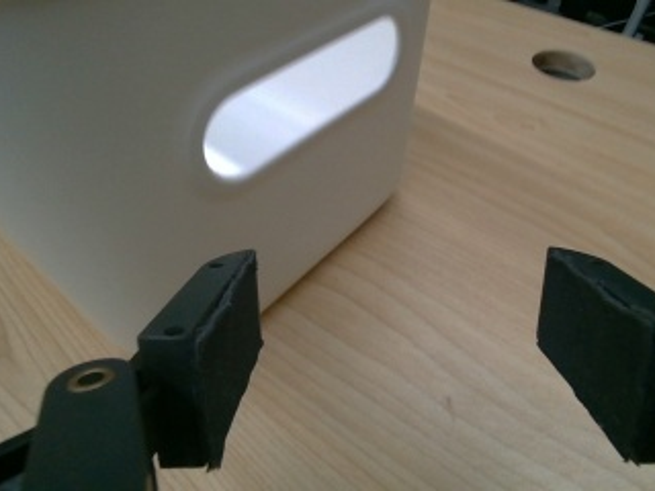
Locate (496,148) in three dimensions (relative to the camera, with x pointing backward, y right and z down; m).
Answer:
(-0.272, 0.106, -0.061)

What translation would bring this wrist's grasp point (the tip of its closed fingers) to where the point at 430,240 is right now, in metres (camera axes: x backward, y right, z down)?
(-0.116, 0.036, -0.009)

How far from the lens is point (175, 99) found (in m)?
0.11

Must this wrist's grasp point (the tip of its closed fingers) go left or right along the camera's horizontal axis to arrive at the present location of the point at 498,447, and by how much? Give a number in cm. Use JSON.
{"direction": "right", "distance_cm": 4.8}

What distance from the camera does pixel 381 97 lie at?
0.602ft

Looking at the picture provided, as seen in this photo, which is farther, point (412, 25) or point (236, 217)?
point (412, 25)

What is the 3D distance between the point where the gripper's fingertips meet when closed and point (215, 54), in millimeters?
72

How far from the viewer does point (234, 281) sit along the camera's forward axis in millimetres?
85

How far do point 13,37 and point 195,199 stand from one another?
0.06 m

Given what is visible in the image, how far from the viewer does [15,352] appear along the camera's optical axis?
19.9cm

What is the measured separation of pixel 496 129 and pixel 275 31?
204 mm

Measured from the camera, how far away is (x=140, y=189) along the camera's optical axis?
123 millimetres

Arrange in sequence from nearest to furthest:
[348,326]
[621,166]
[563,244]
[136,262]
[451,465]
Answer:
1. [136,262]
2. [451,465]
3. [348,326]
4. [563,244]
5. [621,166]

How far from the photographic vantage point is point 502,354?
188 millimetres

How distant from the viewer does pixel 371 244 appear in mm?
227

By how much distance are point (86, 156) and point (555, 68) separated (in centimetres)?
36.7

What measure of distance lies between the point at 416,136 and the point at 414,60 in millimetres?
94

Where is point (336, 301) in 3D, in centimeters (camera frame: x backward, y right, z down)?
(-20.7, 0.5, 2.6)

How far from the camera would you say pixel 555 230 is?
22.8 centimetres

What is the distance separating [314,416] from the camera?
0.17 meters

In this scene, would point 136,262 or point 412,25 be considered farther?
point 412,25

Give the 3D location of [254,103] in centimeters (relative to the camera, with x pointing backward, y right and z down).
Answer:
(-30.0, -4.8, -9.5)

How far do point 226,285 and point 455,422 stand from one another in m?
0.13

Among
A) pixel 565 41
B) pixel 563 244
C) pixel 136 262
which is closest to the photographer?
pixel 136 262

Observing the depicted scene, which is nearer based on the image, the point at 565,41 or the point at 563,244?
the point at 563,244

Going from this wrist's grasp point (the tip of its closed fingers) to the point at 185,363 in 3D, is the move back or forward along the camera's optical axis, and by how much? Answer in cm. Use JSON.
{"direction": "back", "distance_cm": 4.5}

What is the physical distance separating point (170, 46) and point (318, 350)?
0.428 feet
